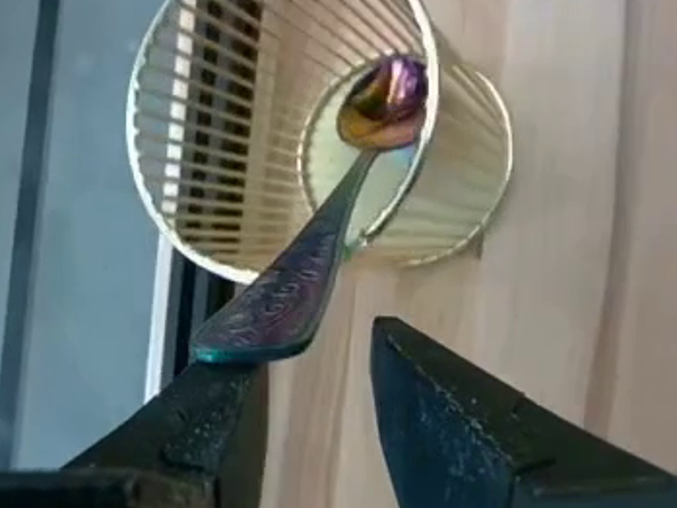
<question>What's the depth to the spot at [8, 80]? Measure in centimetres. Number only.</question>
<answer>147.7</answer>
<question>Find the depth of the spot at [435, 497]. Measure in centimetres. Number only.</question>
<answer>7.9</answer>
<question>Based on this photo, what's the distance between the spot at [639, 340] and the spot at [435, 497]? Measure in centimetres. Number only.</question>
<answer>15.1</answer>
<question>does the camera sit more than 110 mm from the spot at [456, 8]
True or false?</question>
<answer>True.</answer>
